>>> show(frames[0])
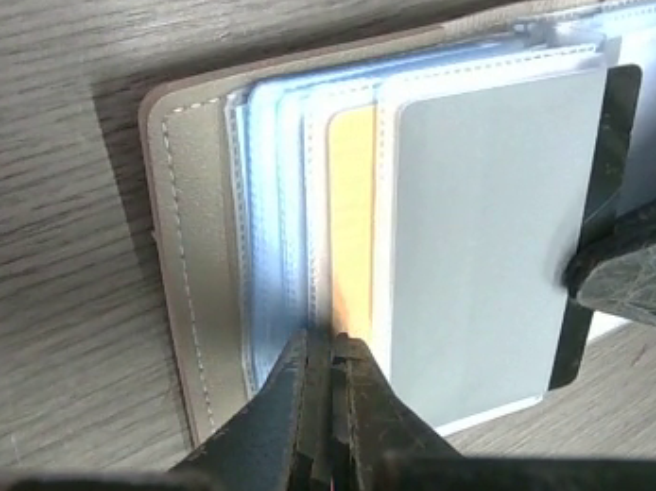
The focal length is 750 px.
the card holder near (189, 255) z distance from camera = 13.2 centimetres
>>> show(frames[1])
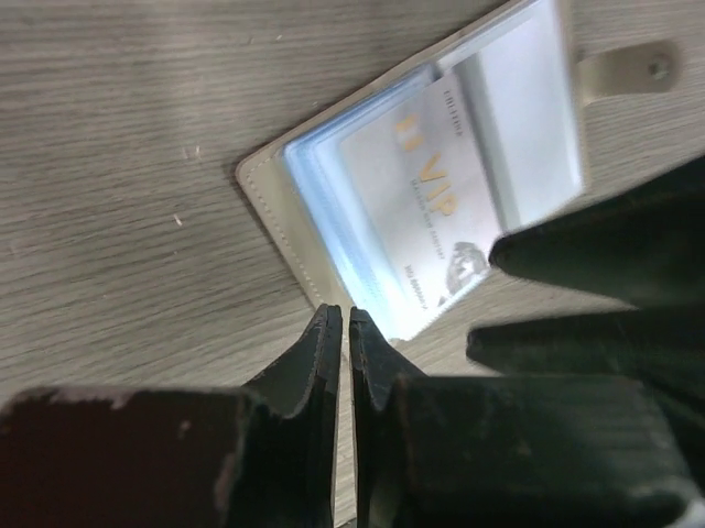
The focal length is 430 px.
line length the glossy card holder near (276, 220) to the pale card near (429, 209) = 6.2 centimetres
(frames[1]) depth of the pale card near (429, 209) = 17.4 centimetres
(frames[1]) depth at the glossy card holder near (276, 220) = 15.5 centimetres
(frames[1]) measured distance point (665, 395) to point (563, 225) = 5.1 centimetres
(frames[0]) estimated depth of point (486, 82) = 14.1 centimetres
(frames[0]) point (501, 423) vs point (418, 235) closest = Point (418, 235)
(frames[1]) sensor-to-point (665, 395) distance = 9.8 centimetres
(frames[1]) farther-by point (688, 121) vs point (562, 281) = 12.2 centimetres
